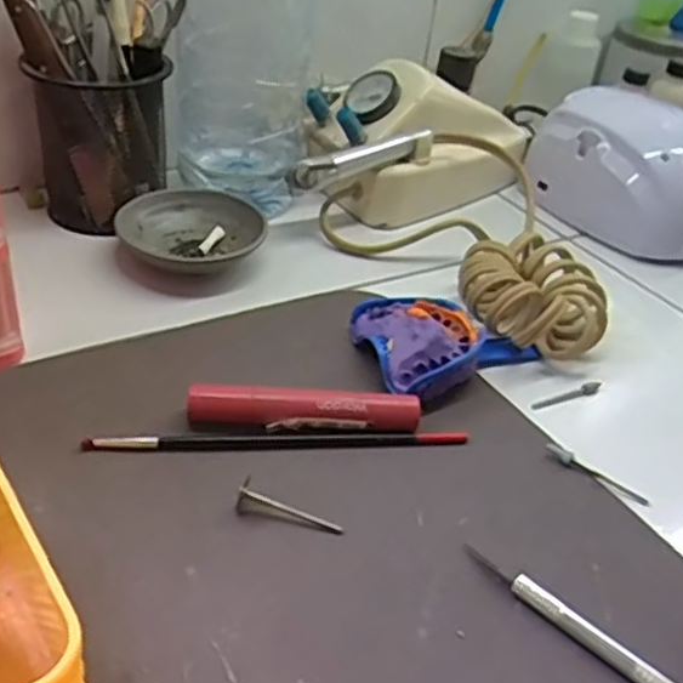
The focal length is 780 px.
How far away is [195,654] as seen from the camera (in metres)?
0.262

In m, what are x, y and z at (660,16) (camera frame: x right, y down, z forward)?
(0.270, -0.275, 0.668)

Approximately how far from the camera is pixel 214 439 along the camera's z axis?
13.66 inches

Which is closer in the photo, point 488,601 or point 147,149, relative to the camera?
point 488,601

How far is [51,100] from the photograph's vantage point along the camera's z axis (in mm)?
455

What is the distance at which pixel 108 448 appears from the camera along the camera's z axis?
1.104 feet

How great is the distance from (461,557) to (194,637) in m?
0.109

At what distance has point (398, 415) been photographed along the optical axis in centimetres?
35.8

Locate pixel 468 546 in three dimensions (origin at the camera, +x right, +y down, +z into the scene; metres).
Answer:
(0.051, 0.082, 0.312)

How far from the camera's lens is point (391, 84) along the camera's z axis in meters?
0.541

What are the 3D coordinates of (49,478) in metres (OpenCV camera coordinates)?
(-0.122, 0.057, 0.320)

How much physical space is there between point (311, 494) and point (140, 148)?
26.9cm

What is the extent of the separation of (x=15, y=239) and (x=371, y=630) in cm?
33.1

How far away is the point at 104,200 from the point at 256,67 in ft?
0.416

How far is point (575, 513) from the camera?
341mm

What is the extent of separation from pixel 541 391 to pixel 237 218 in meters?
0.216

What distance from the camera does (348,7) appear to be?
58.7 centimetres

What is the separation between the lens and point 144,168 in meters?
0.492

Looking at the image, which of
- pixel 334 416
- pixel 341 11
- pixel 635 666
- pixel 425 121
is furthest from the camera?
pixel 341 11

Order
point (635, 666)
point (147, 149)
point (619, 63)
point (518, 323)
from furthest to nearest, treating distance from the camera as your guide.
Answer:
point (619, 63) → point (147, 149) → point (518, 323) → point (635, 666)

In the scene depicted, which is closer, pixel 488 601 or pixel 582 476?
pixel 488 601

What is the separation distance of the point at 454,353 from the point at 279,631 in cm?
17.6

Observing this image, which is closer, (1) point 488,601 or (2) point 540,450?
(1) point 488,601
